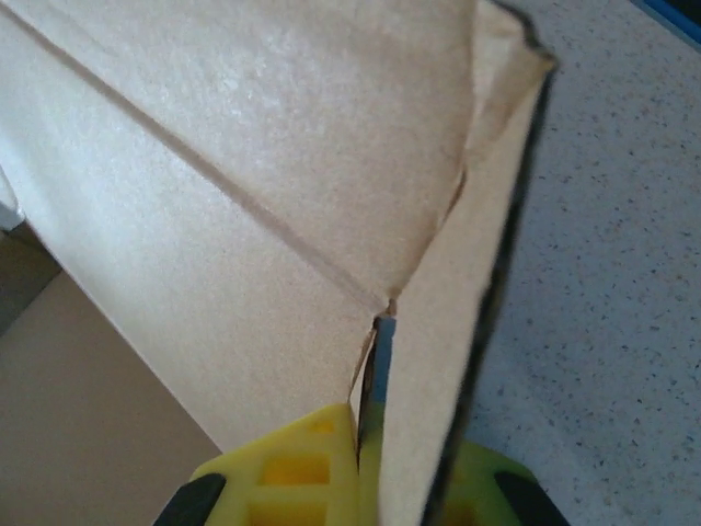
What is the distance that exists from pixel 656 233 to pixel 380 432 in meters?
0.234

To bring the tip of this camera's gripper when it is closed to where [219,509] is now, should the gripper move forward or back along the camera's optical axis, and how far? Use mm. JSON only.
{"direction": "back", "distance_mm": 37}

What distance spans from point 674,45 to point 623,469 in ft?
0.837

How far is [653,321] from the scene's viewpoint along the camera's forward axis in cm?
22.3

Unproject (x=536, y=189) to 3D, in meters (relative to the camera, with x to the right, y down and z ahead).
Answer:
(0.112, -0.048, 0.259)

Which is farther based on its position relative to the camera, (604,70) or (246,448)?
(604,70)

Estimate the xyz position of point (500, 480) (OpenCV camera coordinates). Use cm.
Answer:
(2.1, 3.0, 6.1)

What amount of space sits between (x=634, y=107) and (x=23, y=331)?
439 mm

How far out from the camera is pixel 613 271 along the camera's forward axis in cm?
23.5

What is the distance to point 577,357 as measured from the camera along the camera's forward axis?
0.226 m

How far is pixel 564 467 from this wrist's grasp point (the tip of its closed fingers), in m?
0.172

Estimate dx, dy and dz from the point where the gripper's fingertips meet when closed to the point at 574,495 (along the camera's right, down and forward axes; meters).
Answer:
(0.108, 0.077, 0.115)

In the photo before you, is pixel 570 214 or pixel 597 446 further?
pixel 570 214

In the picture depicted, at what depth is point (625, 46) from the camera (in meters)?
0.274

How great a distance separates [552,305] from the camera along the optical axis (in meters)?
0.237

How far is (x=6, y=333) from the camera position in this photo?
12.17 inches

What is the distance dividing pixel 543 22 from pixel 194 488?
0.344m

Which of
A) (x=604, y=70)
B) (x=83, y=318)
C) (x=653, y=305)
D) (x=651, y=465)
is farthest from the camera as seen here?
(x=83, y=318)

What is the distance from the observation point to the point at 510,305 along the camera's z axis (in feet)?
0.795

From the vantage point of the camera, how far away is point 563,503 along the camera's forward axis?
208 millimetres

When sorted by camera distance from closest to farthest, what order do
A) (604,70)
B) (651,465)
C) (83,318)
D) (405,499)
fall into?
(405,499) → (651,465) → (604,70) → (83,318)

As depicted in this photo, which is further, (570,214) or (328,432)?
(570,214)

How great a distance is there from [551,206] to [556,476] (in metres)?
0.148

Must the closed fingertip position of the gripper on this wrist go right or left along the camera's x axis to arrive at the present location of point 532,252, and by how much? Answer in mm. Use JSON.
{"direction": "right", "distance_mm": 104}

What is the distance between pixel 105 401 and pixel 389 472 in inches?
11.24

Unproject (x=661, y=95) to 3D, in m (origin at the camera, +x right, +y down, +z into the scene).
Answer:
(0.188, -0.105, 0.259)

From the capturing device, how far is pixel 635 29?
27.6cm
